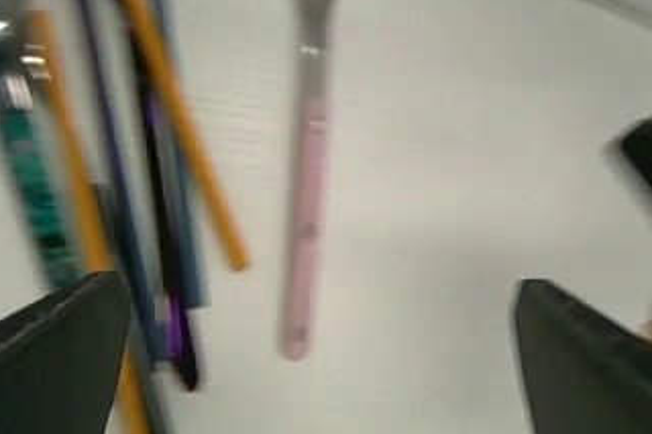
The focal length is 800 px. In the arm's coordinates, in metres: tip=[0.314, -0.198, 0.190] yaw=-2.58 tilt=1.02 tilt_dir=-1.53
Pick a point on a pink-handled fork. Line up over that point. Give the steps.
Pink-handled fork: at (304, 210)
Spot straight below the gripper: (42, 229)
Gap right in the image ≈ 0.110 m
Gap up in the image ≈ 0.003 m
Image right, in the arm's axes = (cos(yaw), sin(yaw)) = (cos(-2.58), sin(-2.58)) = (-0.846, -0.533)
Image up, in the arm's axes = (-sin(yaw), cos(yaw)) = (0.533, -0.846)
Move = gap right × image right + gap up × image up = 0.110 × (-0.846, -0.533) + 0.003 × (0.533, -0.846) = (-0.091, -0.061) m
Target = tip + move = (0.314, -0.198) + (-0.091, -0.061) = (0.223, -0.259) m
Length of the move = √((-0.091)² + (-0.061)²) = 0.110 m
Lined up before moving (within 0.02 m)? 0.110 ≥ 0.02, so no
